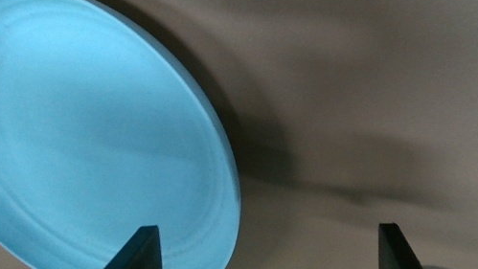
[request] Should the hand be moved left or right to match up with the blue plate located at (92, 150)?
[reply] Left
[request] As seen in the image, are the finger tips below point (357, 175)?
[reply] Yes
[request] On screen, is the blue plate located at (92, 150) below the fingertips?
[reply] No
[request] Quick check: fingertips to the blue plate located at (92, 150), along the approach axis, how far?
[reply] 6.1 cm
